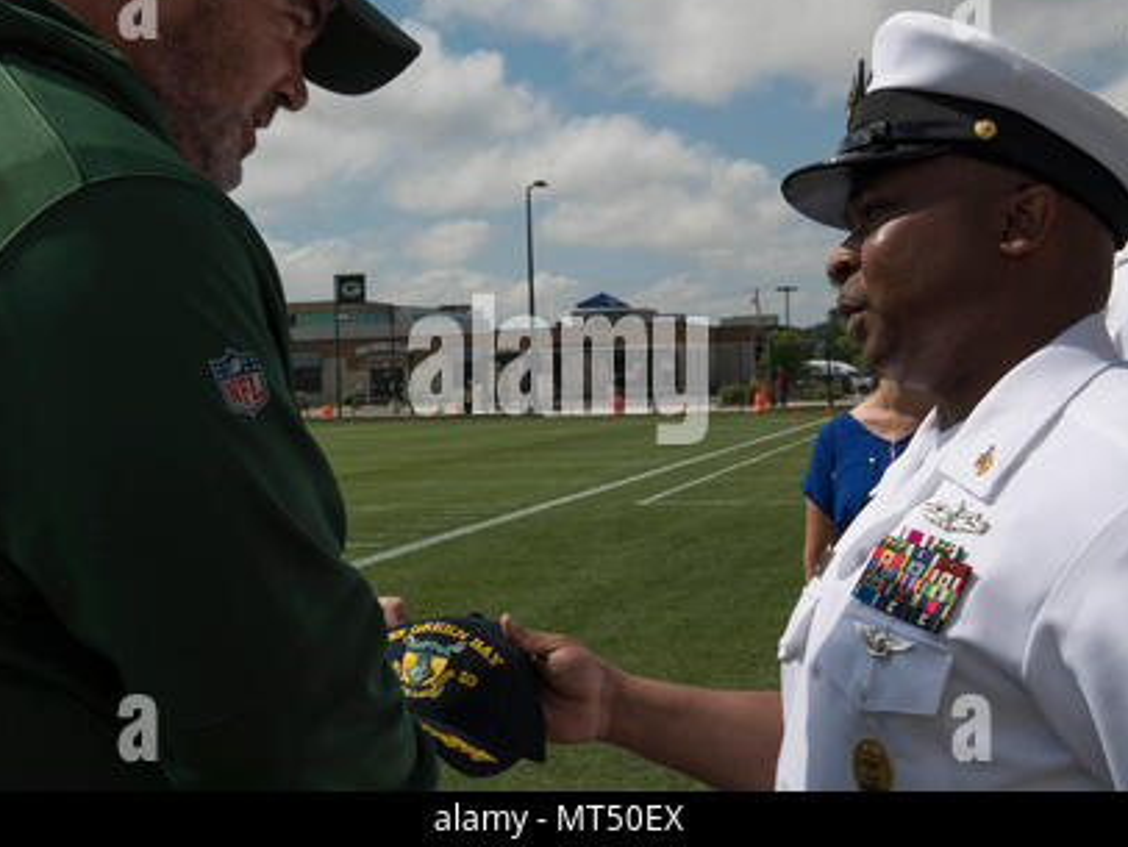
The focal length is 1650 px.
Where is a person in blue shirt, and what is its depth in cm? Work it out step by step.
Position in the image: (854, 462)
Endpoints: (804, 567), (901, 387)
Span in pixels = sqrt((901 - 804)^2 + (567 - 387)^2) = 204 px
Real span ≈ 50.0 cm
Depth = focal length * real span / span in pixels = 1650 * 50.0 / 204 = 404.4 cm
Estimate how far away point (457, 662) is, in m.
2.841
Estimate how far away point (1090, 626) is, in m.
2.464
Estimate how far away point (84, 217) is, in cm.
233.9
